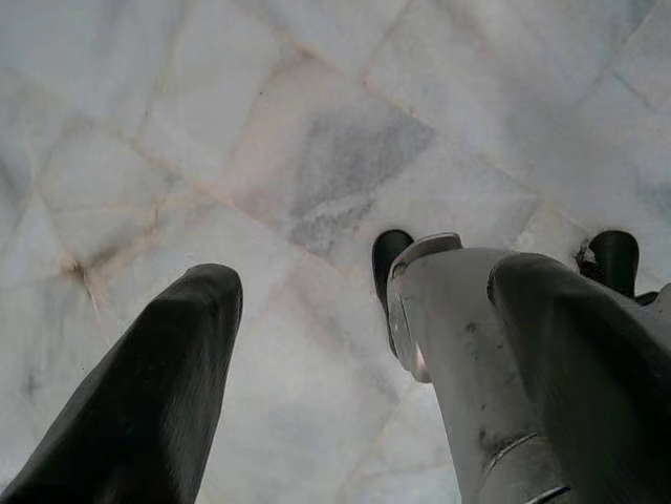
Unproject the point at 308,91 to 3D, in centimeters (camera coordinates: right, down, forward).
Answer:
(-4.3, -22.6, 60.3)

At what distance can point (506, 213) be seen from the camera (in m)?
0.604

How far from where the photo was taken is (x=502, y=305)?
97 mm

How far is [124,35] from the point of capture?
2.019 ft

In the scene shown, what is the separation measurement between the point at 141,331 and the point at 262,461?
681 mm

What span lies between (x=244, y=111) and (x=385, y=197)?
23.6 centimetres

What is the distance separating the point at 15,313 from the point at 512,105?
0.816m

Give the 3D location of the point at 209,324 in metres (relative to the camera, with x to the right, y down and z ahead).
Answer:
(-0.023, 0.013, 0.075)

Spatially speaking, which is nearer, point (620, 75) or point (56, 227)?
point (620, 75)

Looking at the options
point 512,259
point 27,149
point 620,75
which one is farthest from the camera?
point 27,149

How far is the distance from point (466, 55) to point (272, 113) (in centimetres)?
28.2

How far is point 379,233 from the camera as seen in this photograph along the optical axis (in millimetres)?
616

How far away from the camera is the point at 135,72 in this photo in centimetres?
61.9

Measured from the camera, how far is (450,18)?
0.583 meters

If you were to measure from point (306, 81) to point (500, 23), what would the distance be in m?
0.277

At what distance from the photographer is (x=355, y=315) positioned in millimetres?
631

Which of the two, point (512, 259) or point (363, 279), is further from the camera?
point (363, 279)

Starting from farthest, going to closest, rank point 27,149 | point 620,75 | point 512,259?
1. point 27,149
2. point 620,75
3. point 512,259

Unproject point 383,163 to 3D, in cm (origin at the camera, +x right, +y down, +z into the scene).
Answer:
(6.2, -12.6, 60.6)

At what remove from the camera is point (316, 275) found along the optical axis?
62.9cm

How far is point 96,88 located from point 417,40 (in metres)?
0.470

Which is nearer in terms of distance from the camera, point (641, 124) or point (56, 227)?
point (641, 124)

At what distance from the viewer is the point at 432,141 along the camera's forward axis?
599 mm
